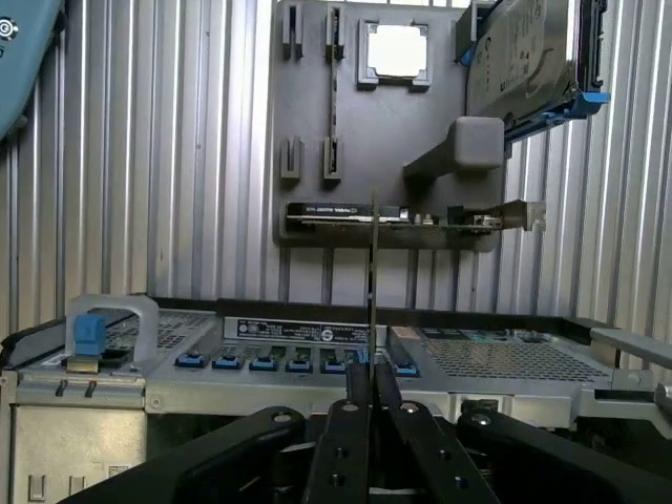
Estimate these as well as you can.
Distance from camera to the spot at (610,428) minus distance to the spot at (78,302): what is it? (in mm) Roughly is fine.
By about 104 mm.
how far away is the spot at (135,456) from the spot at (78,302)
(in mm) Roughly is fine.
Just about 91 mm.
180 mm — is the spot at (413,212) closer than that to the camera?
nope
